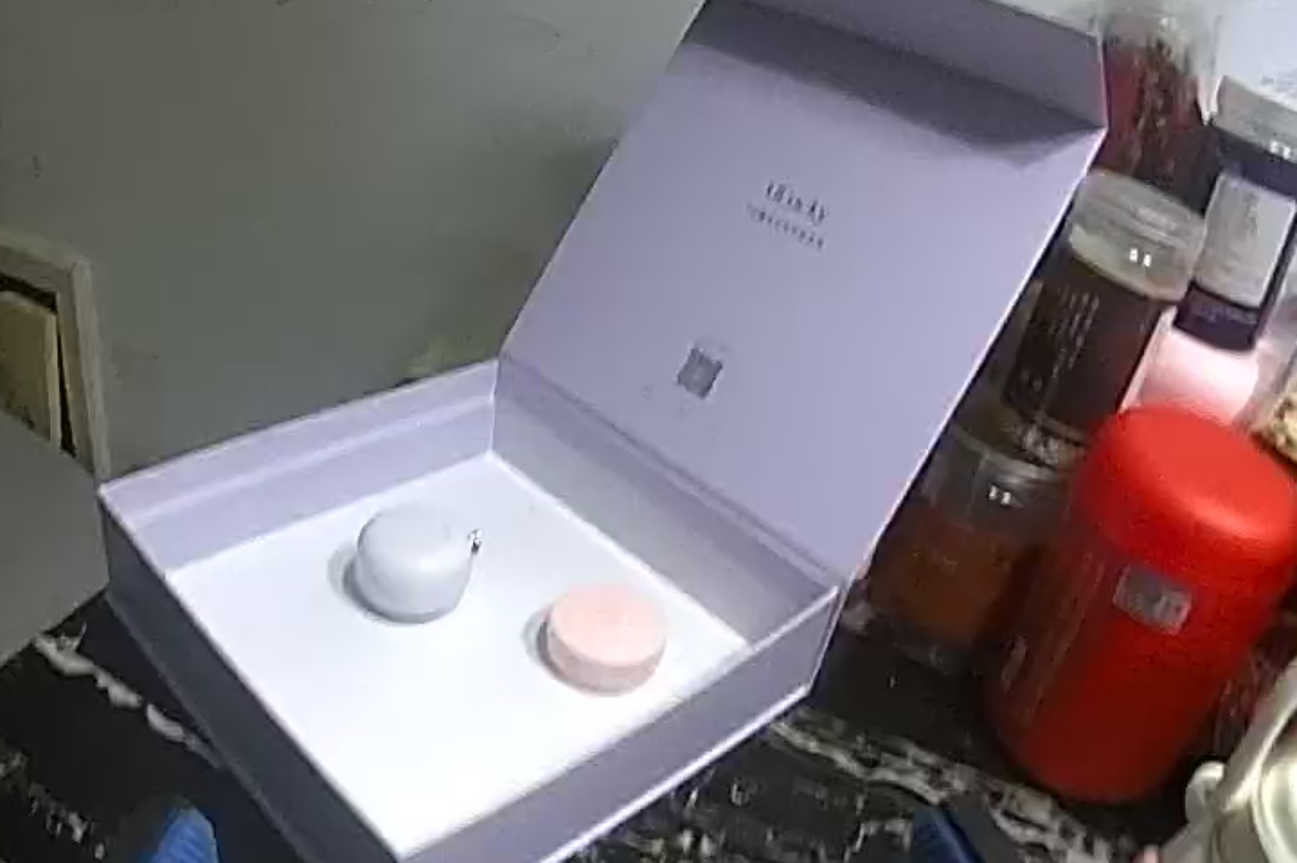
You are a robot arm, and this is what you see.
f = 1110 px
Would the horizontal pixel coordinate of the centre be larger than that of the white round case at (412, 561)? yes
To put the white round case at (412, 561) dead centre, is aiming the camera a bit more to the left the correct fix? yes
